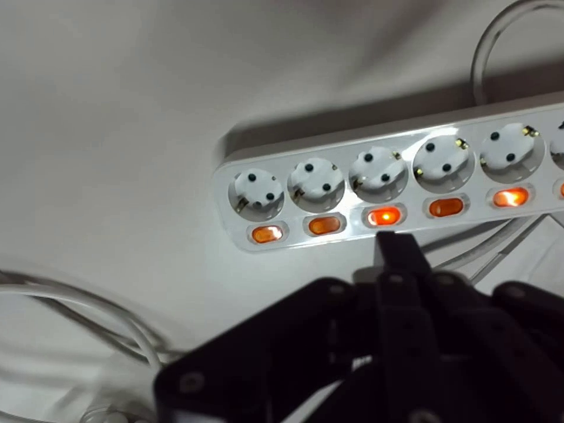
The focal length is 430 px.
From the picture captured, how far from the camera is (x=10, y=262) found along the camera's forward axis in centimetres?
38.4

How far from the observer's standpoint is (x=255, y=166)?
0.948 ft

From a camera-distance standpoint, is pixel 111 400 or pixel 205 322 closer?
pixel 205 322

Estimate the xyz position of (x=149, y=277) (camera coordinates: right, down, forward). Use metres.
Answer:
(-0.112, 0.056, 0.379)

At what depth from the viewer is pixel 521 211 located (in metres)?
0.276

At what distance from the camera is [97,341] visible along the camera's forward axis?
402 millimetres

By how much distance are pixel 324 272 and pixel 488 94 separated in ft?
0.614

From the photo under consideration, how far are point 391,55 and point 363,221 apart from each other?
0.116 meters

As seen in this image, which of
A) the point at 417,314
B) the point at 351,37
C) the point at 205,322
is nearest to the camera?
the point at 417,314

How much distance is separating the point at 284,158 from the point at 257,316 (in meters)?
0.186

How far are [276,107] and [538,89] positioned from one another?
18.6 centimetres

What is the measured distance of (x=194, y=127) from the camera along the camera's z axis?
1.066 feet

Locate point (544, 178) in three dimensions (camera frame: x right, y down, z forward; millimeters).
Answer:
(169, -21, 265)

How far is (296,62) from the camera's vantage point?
0.984ft

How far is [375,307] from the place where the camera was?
0.383 feet

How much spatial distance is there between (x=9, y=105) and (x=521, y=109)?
1.156 feet

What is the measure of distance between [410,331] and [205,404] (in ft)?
0.148

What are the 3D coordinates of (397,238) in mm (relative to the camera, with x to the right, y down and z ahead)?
(43, 10, 158)

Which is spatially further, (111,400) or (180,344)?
(111,400)

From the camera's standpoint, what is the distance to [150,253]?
370 mm

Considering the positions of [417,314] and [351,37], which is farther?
[351,37]

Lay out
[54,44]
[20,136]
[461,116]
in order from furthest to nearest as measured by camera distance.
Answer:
[20,136] > [54,44] > [461,116]

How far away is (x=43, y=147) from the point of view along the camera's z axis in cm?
34.1
